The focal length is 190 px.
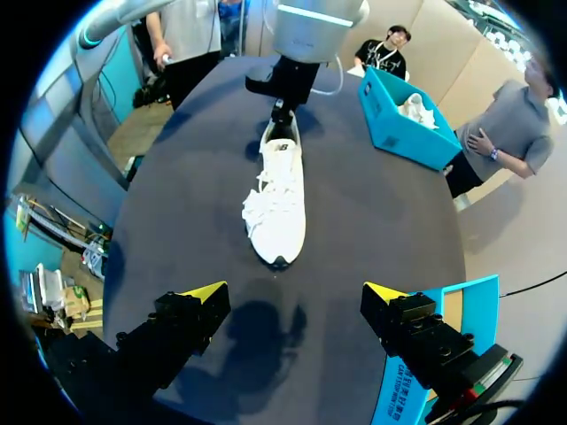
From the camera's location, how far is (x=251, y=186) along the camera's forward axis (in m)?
0.378

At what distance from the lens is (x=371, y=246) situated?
0.369m

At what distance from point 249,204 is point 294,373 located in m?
0.321

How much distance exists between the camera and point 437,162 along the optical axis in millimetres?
488

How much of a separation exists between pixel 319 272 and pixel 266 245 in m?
0.112

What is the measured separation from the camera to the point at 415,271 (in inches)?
14.26

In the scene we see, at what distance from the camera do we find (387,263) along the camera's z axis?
0.360 m

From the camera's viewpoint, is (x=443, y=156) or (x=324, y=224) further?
(x=443, y=156)

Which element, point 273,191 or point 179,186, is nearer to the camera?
point 273,191

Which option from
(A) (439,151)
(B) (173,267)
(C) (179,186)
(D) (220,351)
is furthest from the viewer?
(A) (439,151)

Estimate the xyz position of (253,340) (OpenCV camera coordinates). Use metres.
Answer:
(-0.074, 0.213, 0.267)

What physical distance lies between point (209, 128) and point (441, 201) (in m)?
0.734

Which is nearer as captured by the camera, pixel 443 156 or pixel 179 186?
pixel 179 186

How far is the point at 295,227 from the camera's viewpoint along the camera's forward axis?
30.7cm

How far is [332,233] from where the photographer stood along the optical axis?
367 millimetres

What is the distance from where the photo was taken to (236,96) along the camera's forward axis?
1.634 ft

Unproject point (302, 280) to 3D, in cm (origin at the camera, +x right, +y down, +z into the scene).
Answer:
(1.1, 11.3, 32.3)

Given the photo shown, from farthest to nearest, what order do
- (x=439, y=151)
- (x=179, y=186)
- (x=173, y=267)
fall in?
(x=439, y=151) > (x=179, y=186) > (x=173, y=267)

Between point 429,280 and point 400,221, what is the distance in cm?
17.1

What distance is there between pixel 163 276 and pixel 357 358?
1.336ft

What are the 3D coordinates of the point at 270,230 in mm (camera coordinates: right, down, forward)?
(-41, 21, 299)

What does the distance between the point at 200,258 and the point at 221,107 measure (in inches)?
17.62

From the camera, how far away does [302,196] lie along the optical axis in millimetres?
329
